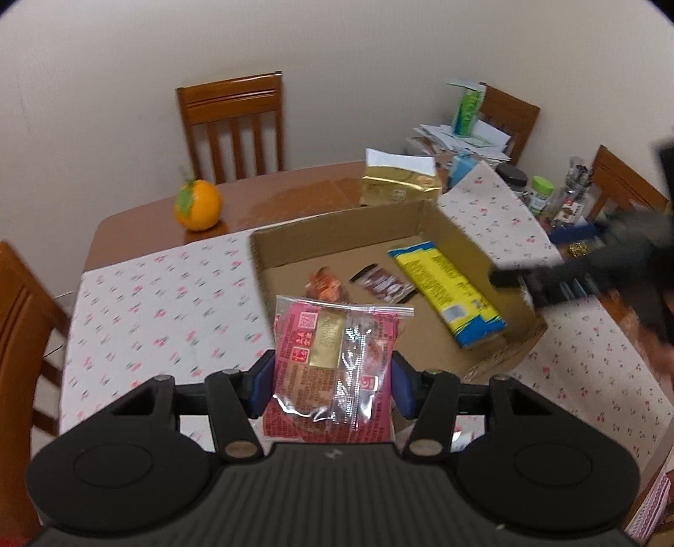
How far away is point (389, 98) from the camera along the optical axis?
1.176 meters

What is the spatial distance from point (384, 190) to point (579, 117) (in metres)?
1.055

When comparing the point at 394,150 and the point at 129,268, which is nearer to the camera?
the point at 129,268

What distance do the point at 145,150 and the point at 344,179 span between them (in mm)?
864

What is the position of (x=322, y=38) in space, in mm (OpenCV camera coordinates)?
(-43, -913, 906)

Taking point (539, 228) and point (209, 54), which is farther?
point (209, 54)

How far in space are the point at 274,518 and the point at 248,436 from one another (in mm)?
27

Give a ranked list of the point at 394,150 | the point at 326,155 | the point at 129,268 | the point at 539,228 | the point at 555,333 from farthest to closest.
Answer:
the point at 394,150
the point at 326,155
the point at 539,228
the point at 129,268
the point at 555,333

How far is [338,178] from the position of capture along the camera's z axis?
0.590m

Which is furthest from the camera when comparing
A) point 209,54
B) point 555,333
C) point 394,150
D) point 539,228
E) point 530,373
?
point 394,150

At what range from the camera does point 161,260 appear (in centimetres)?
40.7

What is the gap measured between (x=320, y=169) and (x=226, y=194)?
201 millimetres

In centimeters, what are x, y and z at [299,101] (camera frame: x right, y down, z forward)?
(-13.2, -70.8, 106.7)

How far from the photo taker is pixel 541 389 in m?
0.285

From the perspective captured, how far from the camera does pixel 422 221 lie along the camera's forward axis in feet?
1.404

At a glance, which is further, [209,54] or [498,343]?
[209,54]

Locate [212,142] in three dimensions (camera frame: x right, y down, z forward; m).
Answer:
(-0.436, -0.509, 0.988)

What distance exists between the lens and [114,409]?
2.67 inches

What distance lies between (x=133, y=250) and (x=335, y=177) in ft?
1.298

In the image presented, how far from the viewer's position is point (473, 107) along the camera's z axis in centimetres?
102.2

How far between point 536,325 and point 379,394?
0.745ft

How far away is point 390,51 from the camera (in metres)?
1.019

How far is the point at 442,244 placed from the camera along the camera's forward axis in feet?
1.310
